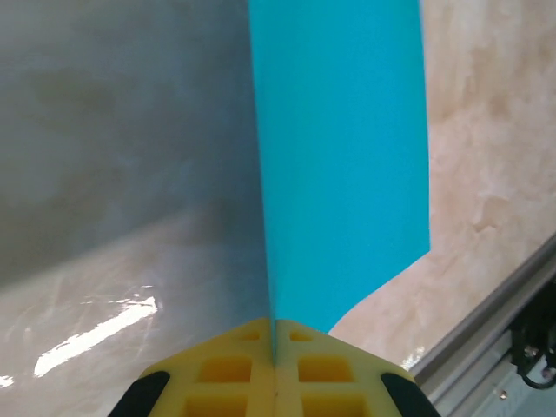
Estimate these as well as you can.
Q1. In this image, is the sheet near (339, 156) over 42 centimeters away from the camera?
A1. no

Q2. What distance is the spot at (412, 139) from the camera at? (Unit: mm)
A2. 198 millimeters

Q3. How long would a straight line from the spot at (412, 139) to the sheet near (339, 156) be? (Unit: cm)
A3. 5.7 centimeters

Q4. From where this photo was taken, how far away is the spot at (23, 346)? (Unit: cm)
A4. 11.5 centimeters

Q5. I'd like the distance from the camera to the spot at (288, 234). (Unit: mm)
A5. 162 millimeters

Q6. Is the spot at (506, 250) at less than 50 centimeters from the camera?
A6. yes

